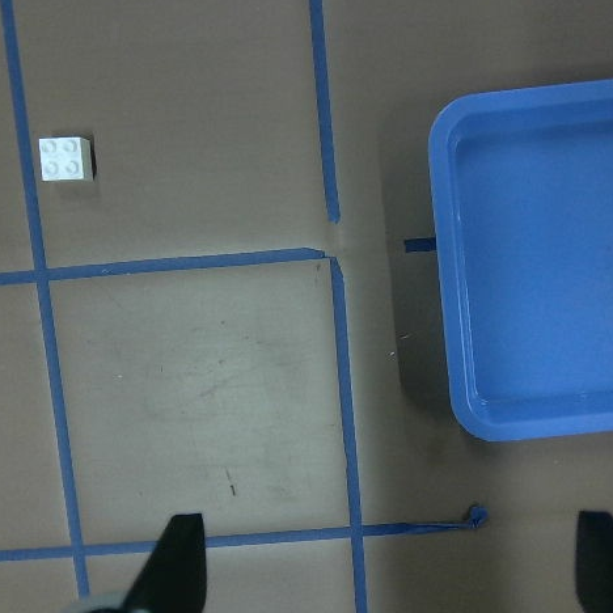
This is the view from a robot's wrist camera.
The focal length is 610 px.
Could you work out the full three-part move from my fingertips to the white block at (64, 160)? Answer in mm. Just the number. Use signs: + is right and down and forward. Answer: [-236, -131, 330]
